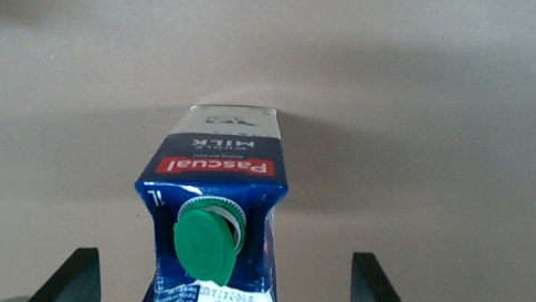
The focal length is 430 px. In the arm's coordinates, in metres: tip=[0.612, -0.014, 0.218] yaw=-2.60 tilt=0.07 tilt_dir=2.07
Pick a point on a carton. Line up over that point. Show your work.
Carton: pixel (213, 209)
Where the gripper would land: (228, 258)
Gap right in the image ≈ -0.007 m
Gap up in the image ≈ 0.016 m
Image right, in the arm's axes = (cos(yaw), sin(yaw)) = (cos(-2.60), sin(-2.60)) = (-0.857, -0.516)
Image up, in the arm's axes = (-sin(yaw), cos(yaw)) = (0.516, -0.857)
Move = gap right × image right + gap up × image up = -0.007 × (-0.857, -0.516) + 0.016 × (0.516, -0.857) = (0.014, -0.010) m
New position = tip + move = (0.612, -0.014) + (0.014, -0.010) = (0.626, -0.024) m
Length of the move = √(0.014² + (-0.010)²) = 0.017 m
Lined up already (within 0.02 m)? 0.017 < 0.02, so yes
